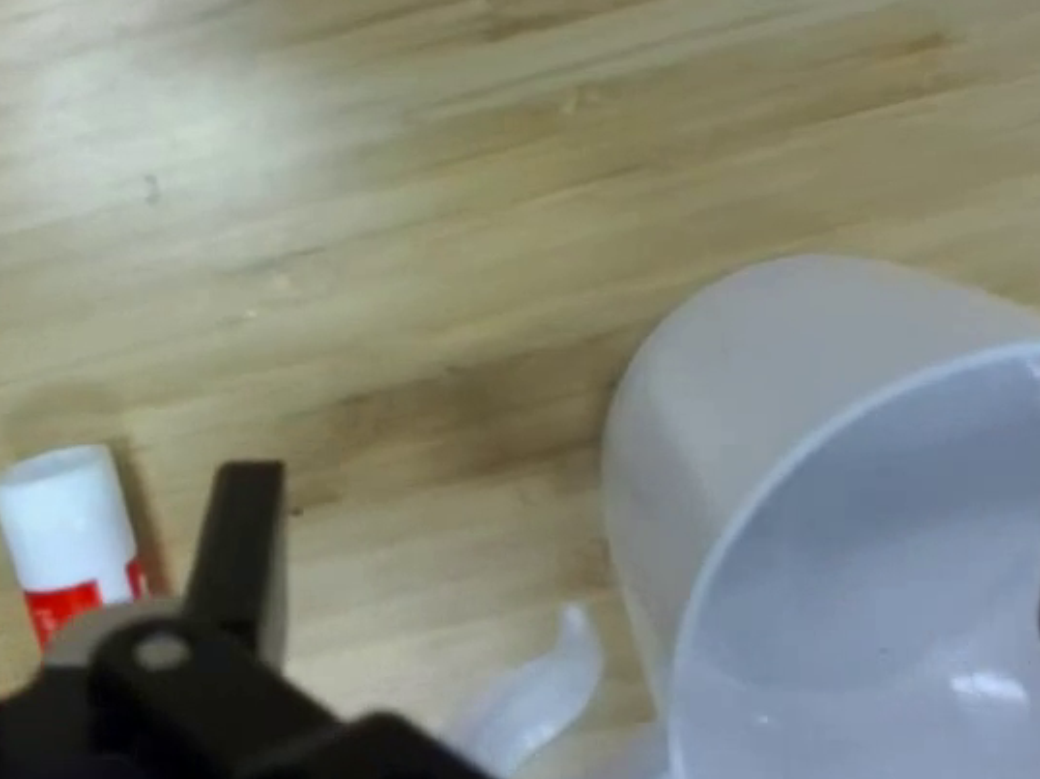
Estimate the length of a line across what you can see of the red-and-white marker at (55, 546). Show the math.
Actual size ≈ 1.8 cm
Opposite edges: (15, 560), (130, 522)
Size in pixels = sqrt((130 - 15)^2 + (560 - 522)^2) = 121 px
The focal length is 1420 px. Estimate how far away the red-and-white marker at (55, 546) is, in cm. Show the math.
Depth = focal length * actual size / size in pixels = 1420 * 1.8 / 121 = 21.1 cm
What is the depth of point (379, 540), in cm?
23.0
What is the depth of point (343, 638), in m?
0.234
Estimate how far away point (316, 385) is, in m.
0.224
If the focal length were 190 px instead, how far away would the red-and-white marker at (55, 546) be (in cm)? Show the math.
Depth = focal length * actual size / size in pixels = 190 * 1.8 / 121 = 2.8 cm
